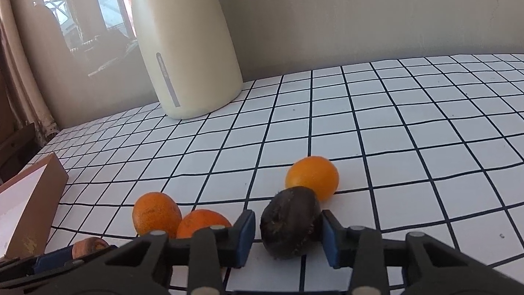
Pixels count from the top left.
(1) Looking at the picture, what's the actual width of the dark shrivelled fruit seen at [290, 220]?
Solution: 1.2 inches
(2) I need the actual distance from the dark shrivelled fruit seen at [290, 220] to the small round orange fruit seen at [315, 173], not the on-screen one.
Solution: 2.1 inches
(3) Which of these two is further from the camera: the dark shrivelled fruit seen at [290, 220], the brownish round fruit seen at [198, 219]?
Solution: The brownish round fruit
